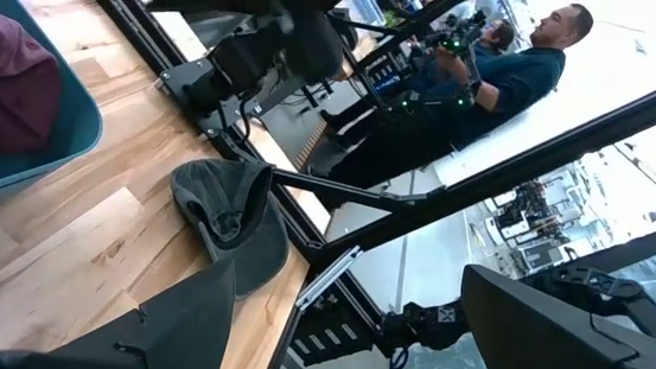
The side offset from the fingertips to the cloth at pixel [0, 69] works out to 10.6 inches left.
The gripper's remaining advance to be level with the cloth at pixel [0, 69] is 8.9 inches.
